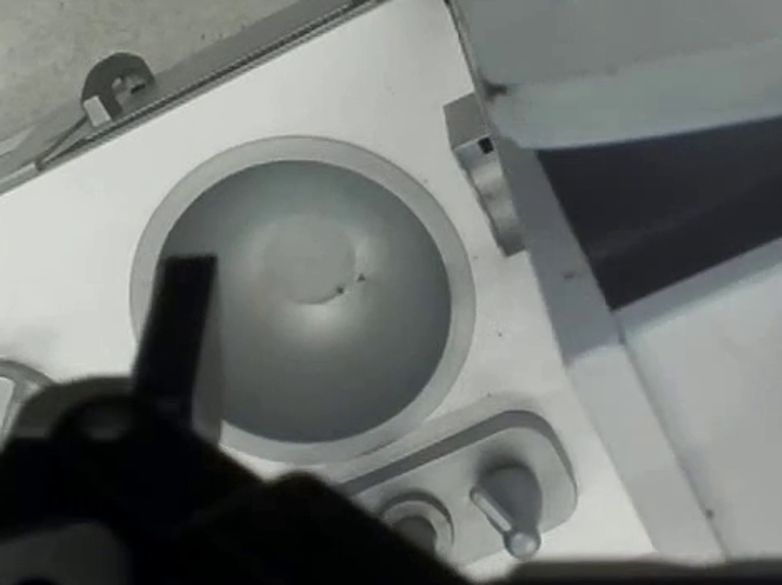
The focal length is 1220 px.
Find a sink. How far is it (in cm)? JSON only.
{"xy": [339, 315], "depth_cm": 64.1}
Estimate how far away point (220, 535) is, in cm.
9.1
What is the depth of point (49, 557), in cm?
11.0
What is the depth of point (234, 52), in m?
0.732
